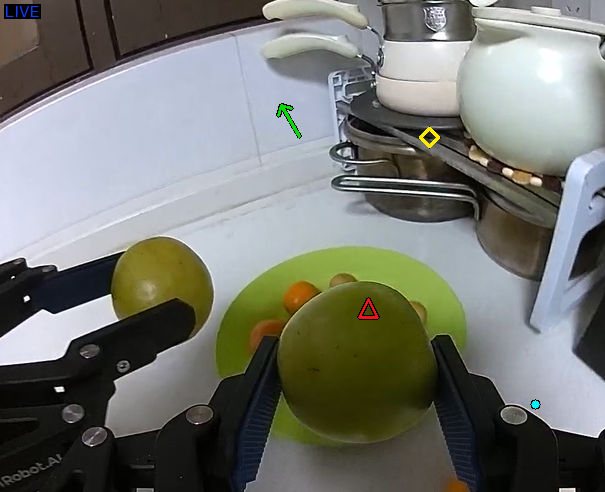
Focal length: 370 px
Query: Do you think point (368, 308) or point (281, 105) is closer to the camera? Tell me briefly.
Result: Should be point (368, 308).
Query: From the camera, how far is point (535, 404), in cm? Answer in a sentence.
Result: I'd say 22.8 cm.
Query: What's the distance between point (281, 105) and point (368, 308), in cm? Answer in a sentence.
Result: It comes to 48.0 cm.
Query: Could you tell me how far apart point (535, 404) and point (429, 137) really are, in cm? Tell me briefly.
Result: Looks like 27.8 cm.
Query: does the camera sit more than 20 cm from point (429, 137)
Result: Yes
